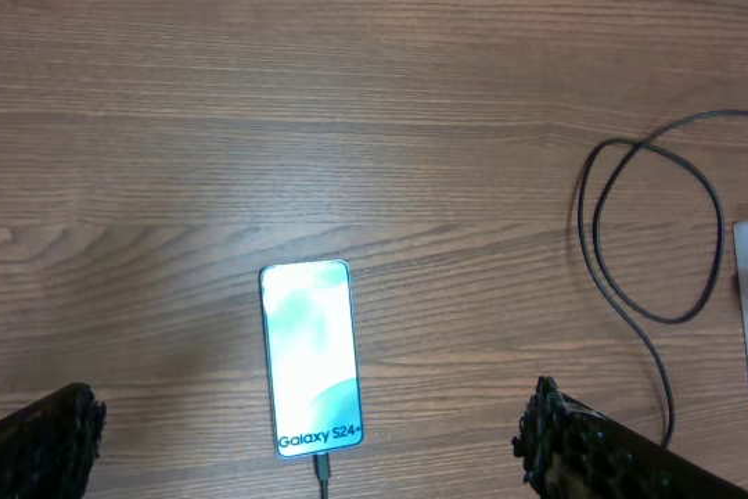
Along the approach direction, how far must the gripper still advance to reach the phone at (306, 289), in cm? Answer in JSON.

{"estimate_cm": 25.4}

